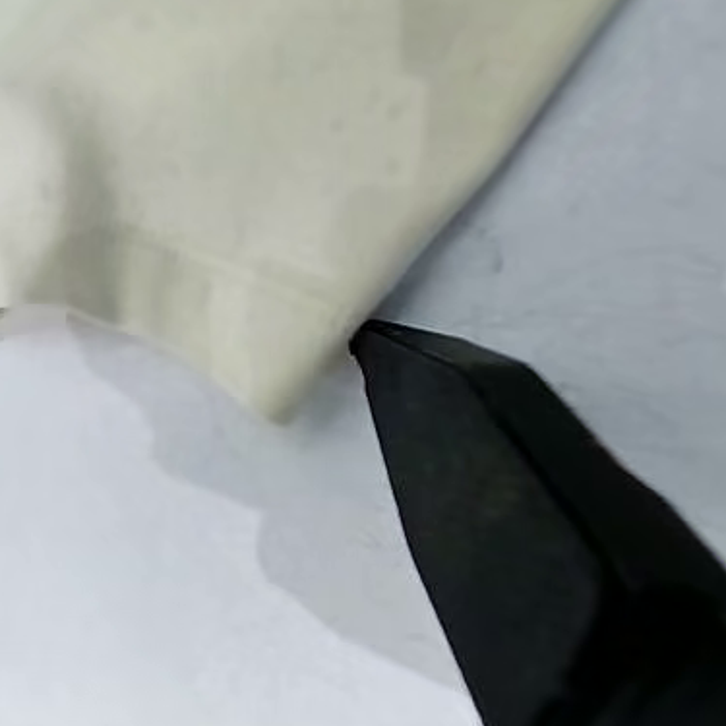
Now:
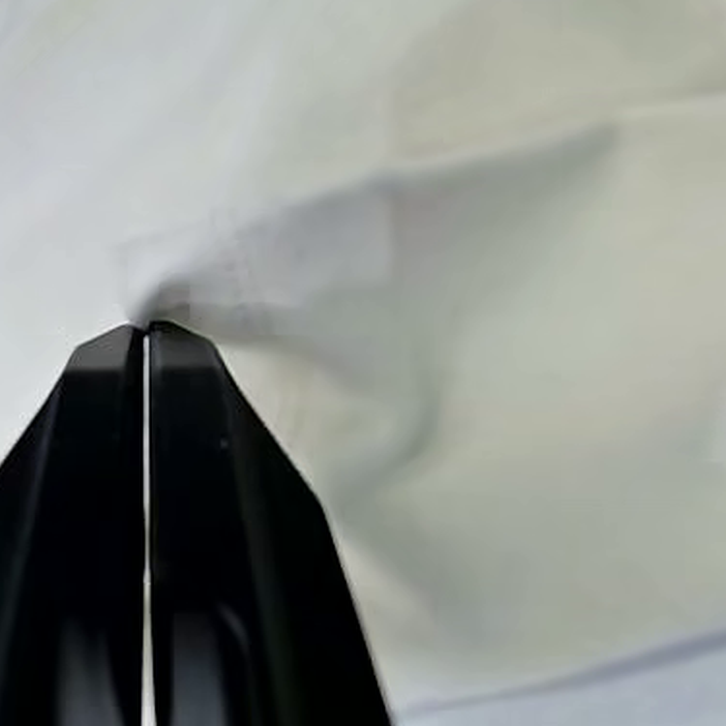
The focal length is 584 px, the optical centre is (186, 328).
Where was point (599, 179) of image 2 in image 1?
out of view
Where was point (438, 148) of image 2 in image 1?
out of view
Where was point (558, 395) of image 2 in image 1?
out of view
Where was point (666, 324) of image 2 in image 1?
out of view
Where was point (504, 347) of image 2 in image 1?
out of view
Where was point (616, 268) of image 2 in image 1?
out of view
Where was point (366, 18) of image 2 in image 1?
out of view
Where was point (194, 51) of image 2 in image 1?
out of view
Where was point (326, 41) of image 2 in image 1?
out of view
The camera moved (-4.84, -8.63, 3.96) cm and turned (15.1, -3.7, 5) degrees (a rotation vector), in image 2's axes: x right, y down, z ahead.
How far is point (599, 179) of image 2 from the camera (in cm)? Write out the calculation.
In image 1: out of view, so can't triangulate
Estimated depth ≈ 9.3 cm
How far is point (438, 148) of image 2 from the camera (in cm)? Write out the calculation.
In image 1: out of view, so can't triangulate
Estimated depth ≈ 10.1 cm
